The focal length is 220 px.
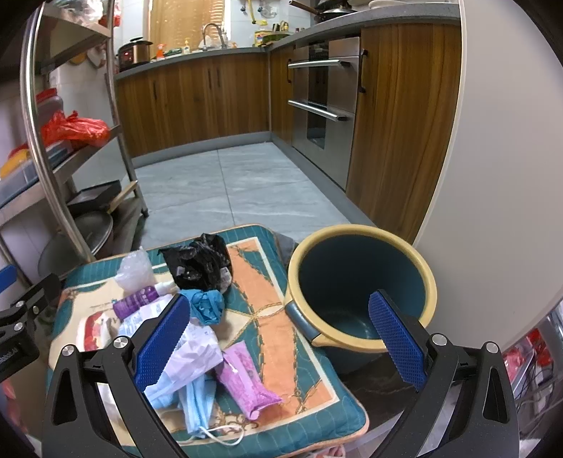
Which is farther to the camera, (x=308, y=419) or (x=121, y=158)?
(x=121, y=158)

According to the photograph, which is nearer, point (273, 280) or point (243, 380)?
point (243, 380)

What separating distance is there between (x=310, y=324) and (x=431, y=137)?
47.2 centimetres

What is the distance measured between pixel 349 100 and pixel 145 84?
1.368m

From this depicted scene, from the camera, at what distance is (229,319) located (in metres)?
0.303

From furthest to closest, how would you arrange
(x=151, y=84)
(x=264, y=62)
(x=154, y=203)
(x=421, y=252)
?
(x=264, y=62) > (x=151, y=84) > (x=154, y=203) > (x=421, y=252)

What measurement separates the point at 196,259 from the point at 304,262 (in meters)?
0.180

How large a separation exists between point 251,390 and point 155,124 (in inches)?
66.28

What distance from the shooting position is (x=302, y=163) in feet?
3.931

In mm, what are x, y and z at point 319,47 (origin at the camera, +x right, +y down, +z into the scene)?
(159, -748, 677)

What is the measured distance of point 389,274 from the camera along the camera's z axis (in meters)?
0.416

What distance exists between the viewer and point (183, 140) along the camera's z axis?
4.729 ft

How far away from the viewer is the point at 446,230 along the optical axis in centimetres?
31.5

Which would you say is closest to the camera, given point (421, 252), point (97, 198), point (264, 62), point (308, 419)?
point (308, 419)

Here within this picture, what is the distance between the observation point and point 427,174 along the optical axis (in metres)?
0.435

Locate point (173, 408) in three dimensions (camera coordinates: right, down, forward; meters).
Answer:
(-0.127, 0.210, 0.173)

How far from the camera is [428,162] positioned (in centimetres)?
42.3

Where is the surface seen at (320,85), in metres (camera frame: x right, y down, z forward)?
(0.163, -0.603, 0.778)

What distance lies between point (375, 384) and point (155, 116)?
1.828 metres

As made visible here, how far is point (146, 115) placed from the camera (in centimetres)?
121.3

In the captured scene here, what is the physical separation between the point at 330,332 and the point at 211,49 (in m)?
2.119

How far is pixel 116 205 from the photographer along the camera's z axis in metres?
0.624

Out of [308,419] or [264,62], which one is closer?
[308,419]
